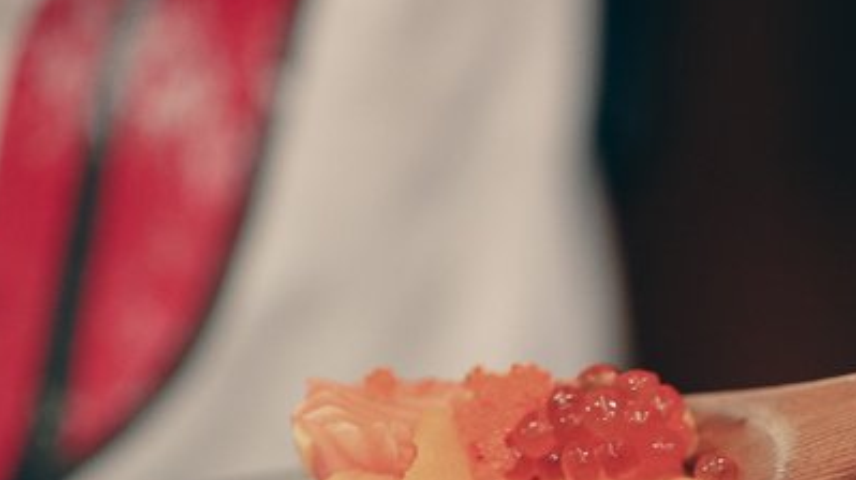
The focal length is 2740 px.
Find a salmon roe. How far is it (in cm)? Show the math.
Pixel: (603, 431)
Opposite edges: (509, 444), (691, 421)
Apparent size = sqrt((691 - 509)**2 + (444 - 421)**2) = 183 px
True size ~ 2.4 cm
Distance from the camera = focal length * true size / apparent size = 2740 * 2.4 / 183 = 35.9 cm
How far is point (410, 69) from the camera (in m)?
0.52
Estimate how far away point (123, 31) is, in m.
0.47
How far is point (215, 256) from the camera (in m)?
0.49
